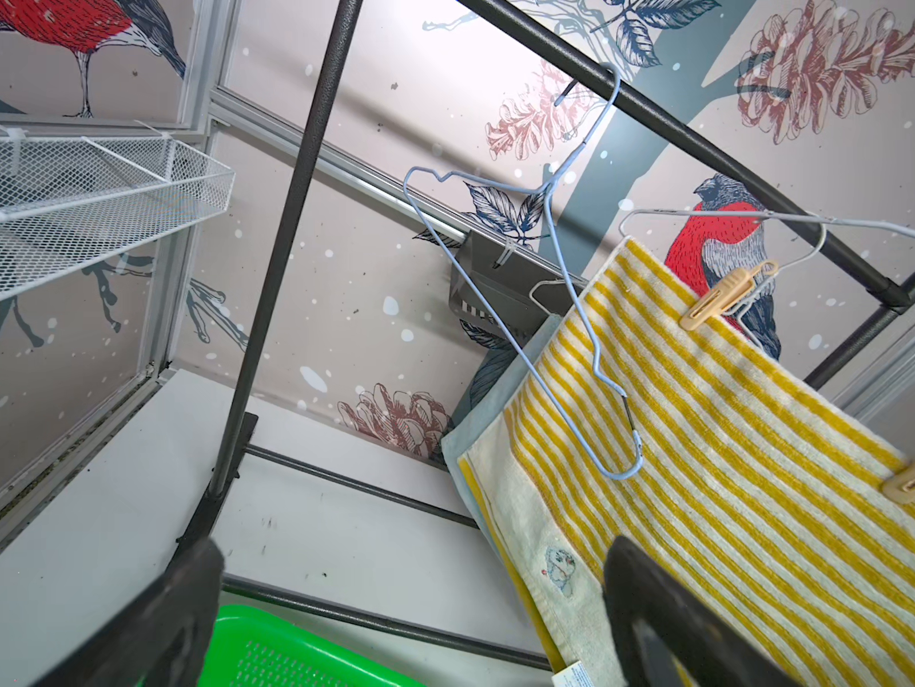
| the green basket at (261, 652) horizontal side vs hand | left |
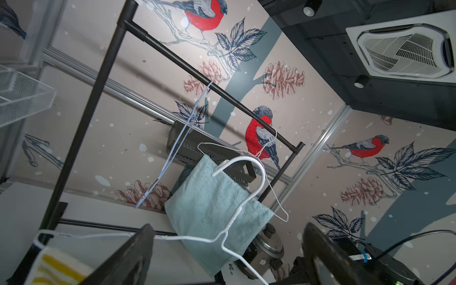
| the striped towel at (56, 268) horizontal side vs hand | left |
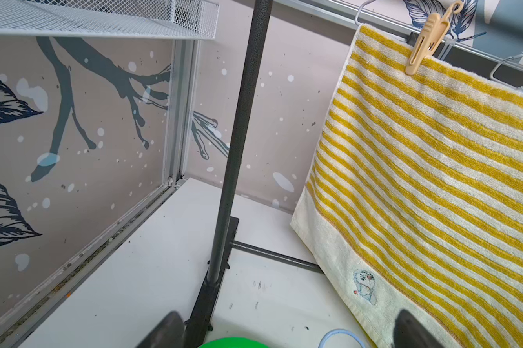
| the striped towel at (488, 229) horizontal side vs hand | right |
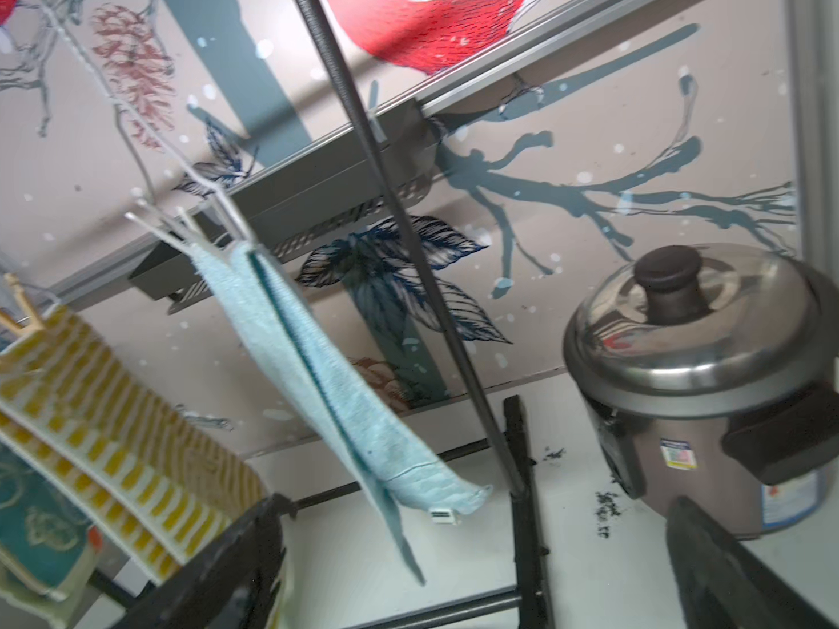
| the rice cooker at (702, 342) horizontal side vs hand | right |
